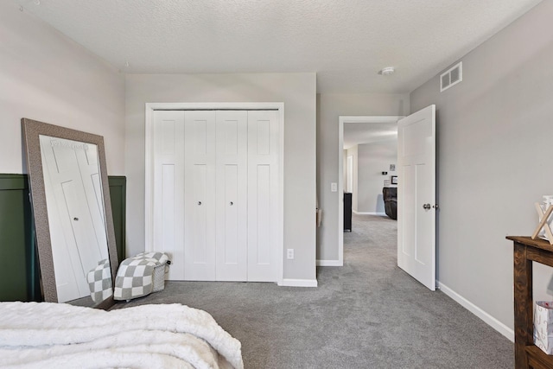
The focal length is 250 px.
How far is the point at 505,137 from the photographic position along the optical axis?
1.94m

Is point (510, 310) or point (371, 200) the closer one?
point (510, 310)

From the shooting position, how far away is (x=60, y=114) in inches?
81.7

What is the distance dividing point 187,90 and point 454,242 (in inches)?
130

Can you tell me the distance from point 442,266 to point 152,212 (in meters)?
3.30

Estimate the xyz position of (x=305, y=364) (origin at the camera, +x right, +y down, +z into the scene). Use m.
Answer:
(0.19, 1.16, 1.61)

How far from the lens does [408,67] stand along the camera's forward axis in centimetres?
265

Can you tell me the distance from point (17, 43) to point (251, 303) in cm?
274

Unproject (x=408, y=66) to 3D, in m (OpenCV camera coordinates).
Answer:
(1.39, -1.25, 2.61)

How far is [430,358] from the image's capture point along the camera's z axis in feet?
5.47

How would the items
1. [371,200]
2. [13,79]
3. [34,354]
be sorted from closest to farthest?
[34,354] → [13,79] → [371,200]

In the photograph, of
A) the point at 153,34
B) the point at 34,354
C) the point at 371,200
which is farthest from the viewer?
the point at 371,200

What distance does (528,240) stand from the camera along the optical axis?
1.35 metres

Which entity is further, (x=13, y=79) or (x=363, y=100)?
(x=363, y=100)

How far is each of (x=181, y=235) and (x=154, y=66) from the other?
1.89 m

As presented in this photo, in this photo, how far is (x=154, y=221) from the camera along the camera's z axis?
2.89m

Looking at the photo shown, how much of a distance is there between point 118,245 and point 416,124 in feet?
12.2

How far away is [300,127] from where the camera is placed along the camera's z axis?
2.79 metres

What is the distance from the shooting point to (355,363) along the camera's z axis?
1.62 metres

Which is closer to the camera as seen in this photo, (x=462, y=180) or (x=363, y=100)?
(x=462, y=180)

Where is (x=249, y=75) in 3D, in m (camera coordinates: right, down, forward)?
(-0.31, -1.24, 2.82)

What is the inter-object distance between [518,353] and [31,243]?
3.18 meters

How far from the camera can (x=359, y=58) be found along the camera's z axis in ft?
8.03
